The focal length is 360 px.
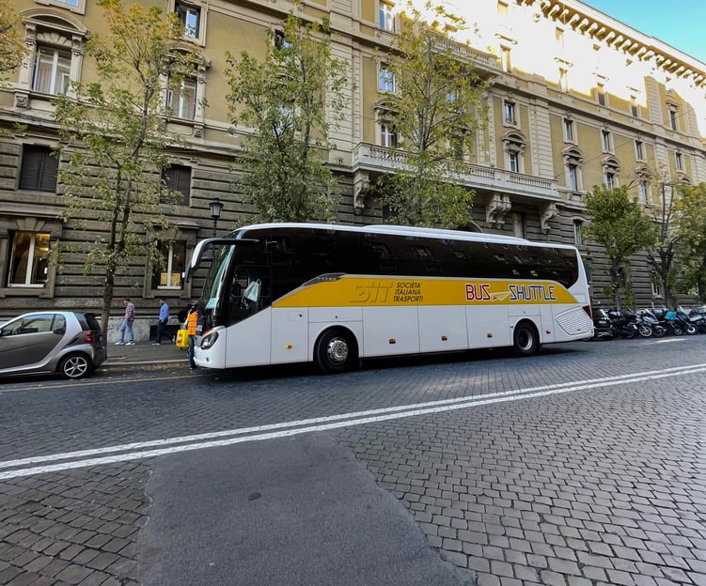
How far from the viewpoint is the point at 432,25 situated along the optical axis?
15.8 metres

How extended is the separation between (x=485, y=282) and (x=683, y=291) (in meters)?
26.2

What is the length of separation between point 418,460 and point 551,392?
4.10 m

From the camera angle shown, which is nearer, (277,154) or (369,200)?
(277,154)

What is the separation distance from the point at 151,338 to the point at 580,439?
51.3ft

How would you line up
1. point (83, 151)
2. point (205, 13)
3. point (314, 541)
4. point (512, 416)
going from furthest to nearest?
1. point (205, 13)
2. point (83, 151)
3. point (512, 416)
4. point (314, 541)

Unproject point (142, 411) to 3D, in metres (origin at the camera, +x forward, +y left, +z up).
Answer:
(5.57, 3.25, -1.84)

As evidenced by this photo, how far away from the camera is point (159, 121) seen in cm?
1191

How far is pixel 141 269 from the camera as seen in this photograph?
15336 millimetres

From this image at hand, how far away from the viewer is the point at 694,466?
3.55m

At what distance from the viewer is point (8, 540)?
2430 mm

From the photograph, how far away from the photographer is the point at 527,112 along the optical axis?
86.3 ft

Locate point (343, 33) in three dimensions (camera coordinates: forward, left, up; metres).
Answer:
(20.25, 0.53, 14.57)

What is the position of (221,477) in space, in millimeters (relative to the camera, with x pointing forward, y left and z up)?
(3309, 1205, -1692)

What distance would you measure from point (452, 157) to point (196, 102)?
12.3 meters

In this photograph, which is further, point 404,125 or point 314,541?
point 404,125

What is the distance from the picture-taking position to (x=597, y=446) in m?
4.02

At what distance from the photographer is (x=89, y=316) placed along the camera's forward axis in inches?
370

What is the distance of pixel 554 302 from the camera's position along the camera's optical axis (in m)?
12.7

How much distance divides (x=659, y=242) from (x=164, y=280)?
2967 centimetres

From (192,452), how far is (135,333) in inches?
520

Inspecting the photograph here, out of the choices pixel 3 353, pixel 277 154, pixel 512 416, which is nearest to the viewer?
pixel 512 416
